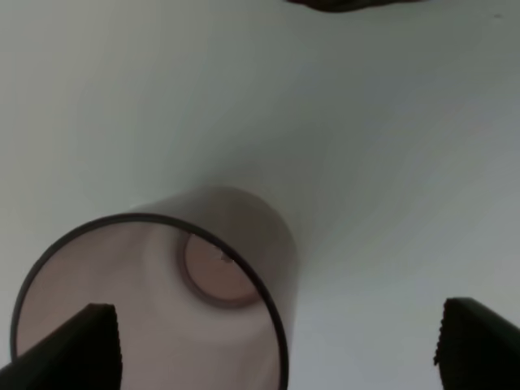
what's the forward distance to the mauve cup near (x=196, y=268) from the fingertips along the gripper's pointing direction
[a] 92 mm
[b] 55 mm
a

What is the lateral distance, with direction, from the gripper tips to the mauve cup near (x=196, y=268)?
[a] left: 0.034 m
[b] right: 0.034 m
a

